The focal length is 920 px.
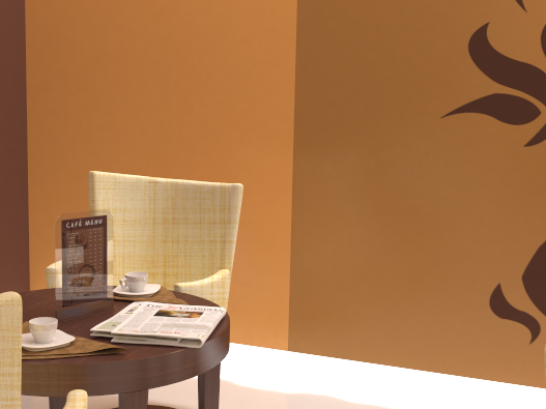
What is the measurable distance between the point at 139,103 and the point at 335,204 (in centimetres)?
114

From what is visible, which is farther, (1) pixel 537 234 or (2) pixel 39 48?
(2) pixel 39 48

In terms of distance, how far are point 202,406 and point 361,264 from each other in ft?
4.53

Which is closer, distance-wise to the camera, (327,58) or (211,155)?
(327,58)

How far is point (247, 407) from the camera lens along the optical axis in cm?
403

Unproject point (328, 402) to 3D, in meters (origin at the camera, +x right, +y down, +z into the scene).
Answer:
(0.25, 0.89, 4.11)

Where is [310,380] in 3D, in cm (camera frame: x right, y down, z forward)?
(18, 84, 438)

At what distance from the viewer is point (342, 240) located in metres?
4.31

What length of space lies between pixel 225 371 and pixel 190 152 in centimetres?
108

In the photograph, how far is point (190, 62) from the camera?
450 cm

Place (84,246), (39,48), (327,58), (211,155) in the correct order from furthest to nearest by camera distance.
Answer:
(39,48)
(211,155)
(327,58)
(84,246)

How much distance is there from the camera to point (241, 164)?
14.6 ft

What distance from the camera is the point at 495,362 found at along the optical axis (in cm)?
409

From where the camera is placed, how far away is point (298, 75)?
429 cm

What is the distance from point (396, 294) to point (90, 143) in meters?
1.76

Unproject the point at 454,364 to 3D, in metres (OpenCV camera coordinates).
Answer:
(0.83, 0.74, 4.17)

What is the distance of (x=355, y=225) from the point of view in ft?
14.0

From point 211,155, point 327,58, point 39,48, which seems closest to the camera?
point 327,58

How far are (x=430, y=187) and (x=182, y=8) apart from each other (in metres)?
1.49

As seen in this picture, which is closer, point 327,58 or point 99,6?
point 327,58

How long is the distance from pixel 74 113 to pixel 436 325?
84.4 inches

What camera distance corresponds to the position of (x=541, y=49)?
12.6 feet

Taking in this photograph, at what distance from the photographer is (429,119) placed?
160 inches
